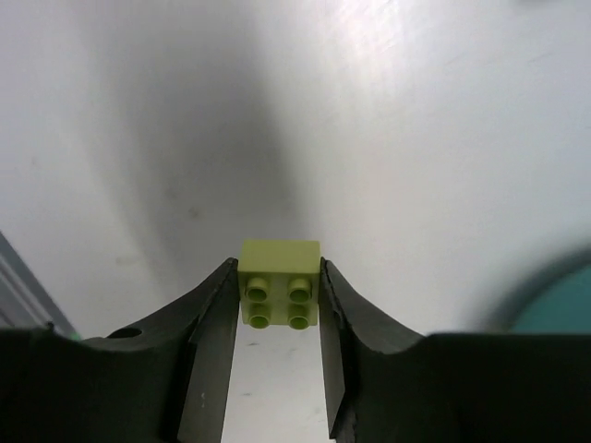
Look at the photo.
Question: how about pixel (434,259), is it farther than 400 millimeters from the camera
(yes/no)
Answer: No

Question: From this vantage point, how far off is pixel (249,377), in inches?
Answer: 10.1 inches

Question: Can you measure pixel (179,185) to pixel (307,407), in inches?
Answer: 7.6 inches

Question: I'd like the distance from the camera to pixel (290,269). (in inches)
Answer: 5.2 inches

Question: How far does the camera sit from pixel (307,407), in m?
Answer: 0.273 meters

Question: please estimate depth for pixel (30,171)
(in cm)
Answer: 18.1 centimeters

